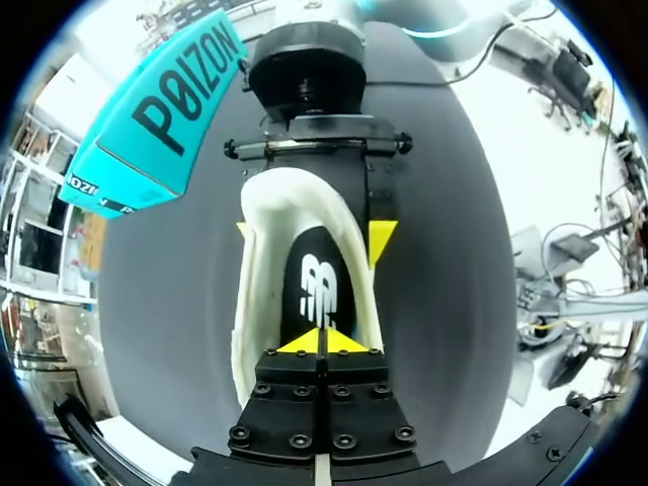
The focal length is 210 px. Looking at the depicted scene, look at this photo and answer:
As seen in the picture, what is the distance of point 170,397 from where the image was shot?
0.18m

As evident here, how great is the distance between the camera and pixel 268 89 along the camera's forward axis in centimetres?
9.9

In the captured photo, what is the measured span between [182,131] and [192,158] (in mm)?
46

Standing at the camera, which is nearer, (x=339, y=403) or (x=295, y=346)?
(x=339, y=403)

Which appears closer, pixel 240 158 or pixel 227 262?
pixel 240 158

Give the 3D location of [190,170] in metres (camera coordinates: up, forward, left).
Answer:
(0.112, 0.247, 0.193)

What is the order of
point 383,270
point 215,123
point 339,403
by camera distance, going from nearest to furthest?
point 339,403, point 383,270, point 215,123

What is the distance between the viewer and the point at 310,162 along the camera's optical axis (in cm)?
16.6

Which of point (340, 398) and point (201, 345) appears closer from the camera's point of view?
point (340, 398)

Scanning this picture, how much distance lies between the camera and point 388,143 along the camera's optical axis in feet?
0.44

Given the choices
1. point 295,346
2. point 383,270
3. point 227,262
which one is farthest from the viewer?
point 227,262

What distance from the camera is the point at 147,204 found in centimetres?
24.1

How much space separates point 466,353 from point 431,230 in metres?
0.12

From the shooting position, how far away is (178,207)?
23.7cm

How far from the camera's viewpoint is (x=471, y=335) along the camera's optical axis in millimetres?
156

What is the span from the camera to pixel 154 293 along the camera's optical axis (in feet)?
0.72

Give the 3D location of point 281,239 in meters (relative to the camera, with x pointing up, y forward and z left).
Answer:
(0.006, 0.138, 0.029)

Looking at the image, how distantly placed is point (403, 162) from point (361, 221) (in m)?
0.10

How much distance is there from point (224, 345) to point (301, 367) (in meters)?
0.15

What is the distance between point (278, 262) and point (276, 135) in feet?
0.32

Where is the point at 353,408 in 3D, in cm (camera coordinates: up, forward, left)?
(-5.8, 6.2, -1.0)

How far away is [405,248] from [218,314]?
7.77 inches

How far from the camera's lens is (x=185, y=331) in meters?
0.20
